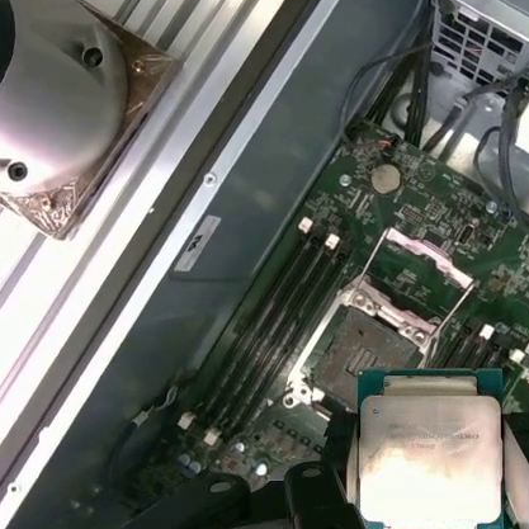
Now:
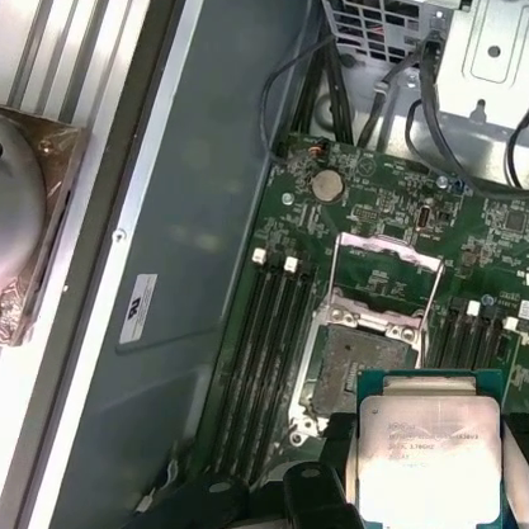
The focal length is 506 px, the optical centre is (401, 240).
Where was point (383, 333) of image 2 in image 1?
[397, 329]
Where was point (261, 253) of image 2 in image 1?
[308, 223]
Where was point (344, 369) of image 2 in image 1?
[351, 351]
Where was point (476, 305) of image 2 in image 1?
[490, 329]
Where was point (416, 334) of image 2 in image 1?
[427, 339]
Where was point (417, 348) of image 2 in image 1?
[424, 352]
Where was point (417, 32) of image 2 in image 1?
[513, 65]
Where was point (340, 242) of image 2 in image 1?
[386, 236]
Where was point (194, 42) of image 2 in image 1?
[325, 26]
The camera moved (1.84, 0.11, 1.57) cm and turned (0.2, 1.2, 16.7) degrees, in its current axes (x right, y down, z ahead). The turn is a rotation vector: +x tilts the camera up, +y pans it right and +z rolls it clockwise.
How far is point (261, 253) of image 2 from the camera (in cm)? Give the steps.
Same point in image 1: (308, 223)
Lens distortion: small
Corrected for the turn = (308, 223) rotated by (-0.2, -1.2, -16.7) degrees = (296, 254)
Shift in x = 296 − 261 = 35 px
Pixels from centre = 296 − 401 = -105 px
Depth = (focal length × move right − pixels from centre × move ahead) ÷ shift = (506 × 1.84 − (-105) × 1.57) ÷ 35 = (931.04 − (-164.85)) ÷ 35 = 1095.89 ÷ 35 = 31.3 cm
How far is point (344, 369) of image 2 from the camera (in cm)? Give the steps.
Same point in image 1: (351, 351)
Lens distortion: small
Corrected for the turn = (351, 351) rotated by (-0.2, -1.2, -16.7) degrees = (375, 364)
Shift in x = 375 − 344 = 31 px
Pixels from centre = 375 − 401 = -26 px
Depth = (focal length × move right − pixels from centre × move ahead) ÷ shift = (506 × 1.84 − (-26) × 1.57) ÷ 31 = (931.04 − (-40.82)) ÷ 31 = 971.86 ÷ 31 = 31.4 cm
